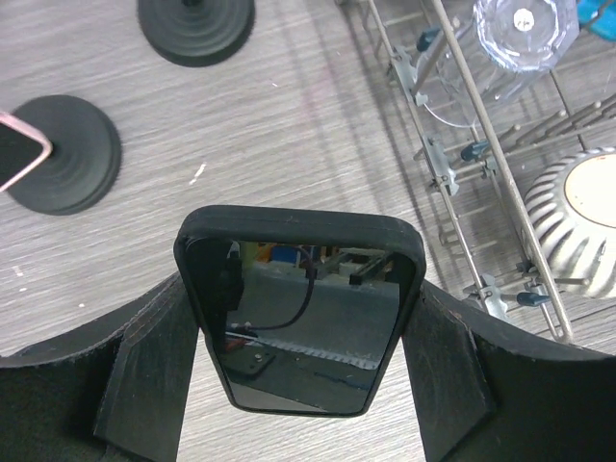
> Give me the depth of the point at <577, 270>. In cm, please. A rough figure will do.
About 24 centimetres
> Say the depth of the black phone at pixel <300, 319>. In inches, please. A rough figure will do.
About 5 inches
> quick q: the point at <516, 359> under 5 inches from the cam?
Yes
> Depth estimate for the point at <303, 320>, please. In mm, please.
About 130 millimetres
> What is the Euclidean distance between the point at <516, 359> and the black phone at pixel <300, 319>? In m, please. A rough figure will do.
About 0.08 metres
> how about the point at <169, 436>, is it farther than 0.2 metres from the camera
No
